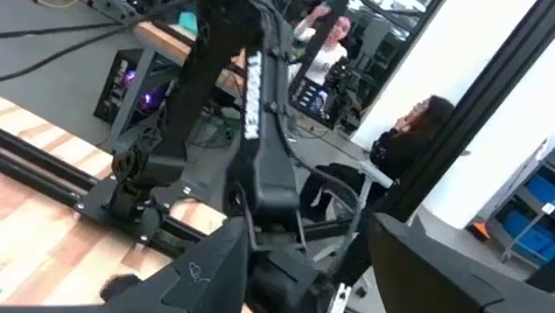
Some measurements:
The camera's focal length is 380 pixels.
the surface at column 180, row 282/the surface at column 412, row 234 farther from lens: the surface at column 412, row 234
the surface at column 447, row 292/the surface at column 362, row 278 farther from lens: the surface at column 362, row 278
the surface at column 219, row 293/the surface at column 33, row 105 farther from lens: the surface at column 33, row 105
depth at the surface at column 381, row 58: 166.1 inches
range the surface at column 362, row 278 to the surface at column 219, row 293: 24.8 inches
